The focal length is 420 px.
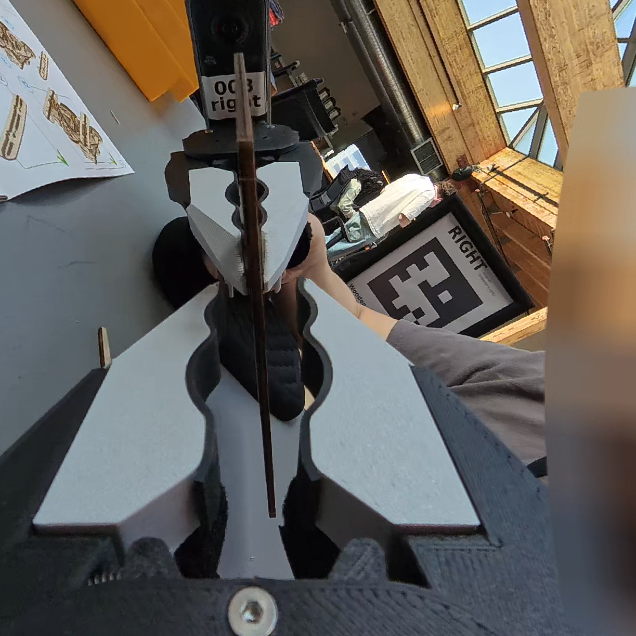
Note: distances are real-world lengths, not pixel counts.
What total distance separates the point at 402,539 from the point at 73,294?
186 millimetres

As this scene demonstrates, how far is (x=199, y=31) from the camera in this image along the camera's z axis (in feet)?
0.742

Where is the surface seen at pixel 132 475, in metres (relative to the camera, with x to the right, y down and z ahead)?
(-0.032, 0.027, 0.067)

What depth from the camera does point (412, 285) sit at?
832mm

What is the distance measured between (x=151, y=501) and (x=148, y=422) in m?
0.018

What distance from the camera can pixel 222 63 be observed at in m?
0.243

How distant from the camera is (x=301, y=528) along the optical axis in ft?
0.835

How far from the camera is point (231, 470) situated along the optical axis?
9.44 inches

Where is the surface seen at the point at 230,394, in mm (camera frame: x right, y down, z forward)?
(-62, 53, 282)

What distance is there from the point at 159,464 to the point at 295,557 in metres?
0.217

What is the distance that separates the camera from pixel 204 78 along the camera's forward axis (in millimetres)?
248

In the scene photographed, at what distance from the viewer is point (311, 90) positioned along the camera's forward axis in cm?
212.1

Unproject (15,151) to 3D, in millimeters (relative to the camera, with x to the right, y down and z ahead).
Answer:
(-149, -81, 189)

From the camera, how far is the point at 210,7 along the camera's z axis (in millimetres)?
218

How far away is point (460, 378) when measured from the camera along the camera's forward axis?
49.2cm
